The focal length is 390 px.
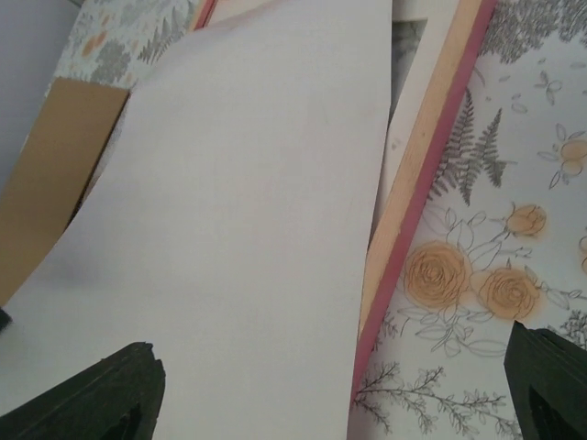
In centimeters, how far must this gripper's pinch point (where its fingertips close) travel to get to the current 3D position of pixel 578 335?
14.8

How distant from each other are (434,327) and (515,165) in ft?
0.336

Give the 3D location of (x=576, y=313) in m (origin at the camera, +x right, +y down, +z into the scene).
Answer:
(0.135, 0.045, 0.175)

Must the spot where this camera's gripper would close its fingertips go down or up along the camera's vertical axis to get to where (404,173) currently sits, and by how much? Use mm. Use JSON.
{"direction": "up", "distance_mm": 63}

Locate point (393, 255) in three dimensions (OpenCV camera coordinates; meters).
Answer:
(0.059, 0.021, 0.227)

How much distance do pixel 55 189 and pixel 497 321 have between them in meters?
0.620

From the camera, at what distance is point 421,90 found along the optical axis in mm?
258

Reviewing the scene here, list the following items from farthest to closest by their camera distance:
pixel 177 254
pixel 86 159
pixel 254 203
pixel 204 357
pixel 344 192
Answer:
1. pixel 86 159
2. pixel 177 254
3. pixel 254 203
4. pixel 204 357
5. pixel 344 192

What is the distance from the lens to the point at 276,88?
340 millimetres

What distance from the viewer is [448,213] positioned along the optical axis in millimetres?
229

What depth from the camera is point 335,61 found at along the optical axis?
0.316 meters

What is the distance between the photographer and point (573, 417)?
71mm

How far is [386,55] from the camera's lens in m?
0.288

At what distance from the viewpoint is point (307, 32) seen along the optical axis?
1.125 feet

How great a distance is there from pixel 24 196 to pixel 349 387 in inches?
26.45

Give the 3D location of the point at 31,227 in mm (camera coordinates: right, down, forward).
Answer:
(-392, 12, 621)

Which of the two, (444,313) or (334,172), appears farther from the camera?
(334,172)

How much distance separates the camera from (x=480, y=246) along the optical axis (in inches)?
8.33

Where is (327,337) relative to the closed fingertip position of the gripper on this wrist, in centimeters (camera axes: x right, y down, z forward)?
(1.2, 3.9, 15.1)

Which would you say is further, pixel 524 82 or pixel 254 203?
pixel 254 203

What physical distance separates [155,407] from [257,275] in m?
0.208

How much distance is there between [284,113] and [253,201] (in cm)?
7.9

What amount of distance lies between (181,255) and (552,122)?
294mm

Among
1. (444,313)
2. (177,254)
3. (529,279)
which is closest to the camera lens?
(529,279)

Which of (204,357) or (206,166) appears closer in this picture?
(204,357)

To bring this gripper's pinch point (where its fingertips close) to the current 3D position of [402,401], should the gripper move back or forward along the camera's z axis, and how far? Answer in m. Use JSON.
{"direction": "forward", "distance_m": 0.120}

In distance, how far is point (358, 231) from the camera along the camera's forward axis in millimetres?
260
